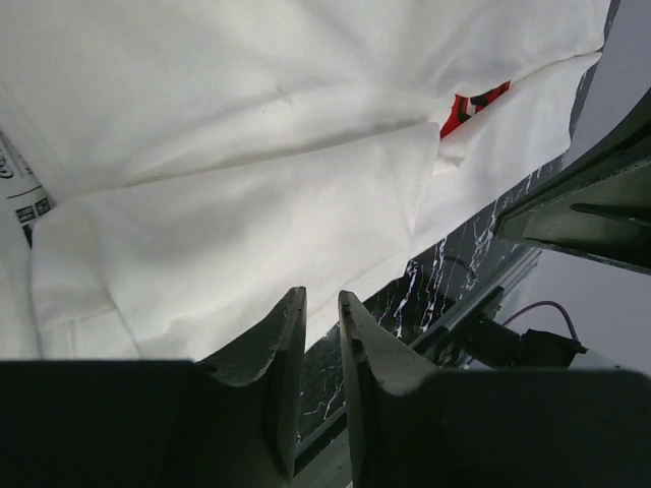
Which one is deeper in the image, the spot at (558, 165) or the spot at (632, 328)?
spot at (632, 328)
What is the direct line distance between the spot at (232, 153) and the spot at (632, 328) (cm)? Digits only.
83.8
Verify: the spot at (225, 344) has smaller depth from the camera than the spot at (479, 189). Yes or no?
yes
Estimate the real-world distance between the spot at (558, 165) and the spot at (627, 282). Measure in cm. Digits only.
26.8
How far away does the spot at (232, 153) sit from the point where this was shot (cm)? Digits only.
17.3
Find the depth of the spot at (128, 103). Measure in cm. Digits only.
14.0
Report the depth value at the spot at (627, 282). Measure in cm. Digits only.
70.2
